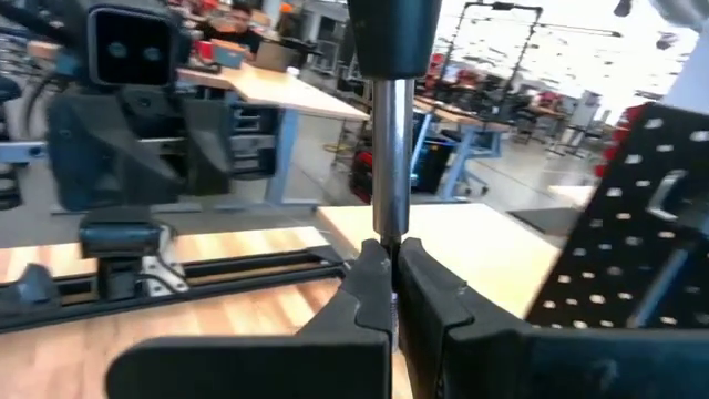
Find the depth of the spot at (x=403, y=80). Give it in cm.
8.3 centimeters
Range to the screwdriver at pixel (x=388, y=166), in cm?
8.9 centimeters
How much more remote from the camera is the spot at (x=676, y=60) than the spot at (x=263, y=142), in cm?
381.7 centimeters
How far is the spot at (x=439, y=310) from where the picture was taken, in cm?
6.4 centimeters
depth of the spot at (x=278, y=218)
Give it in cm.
228.7 centimeters
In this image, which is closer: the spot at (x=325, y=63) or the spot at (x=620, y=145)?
the spot at (x=620, y=145)
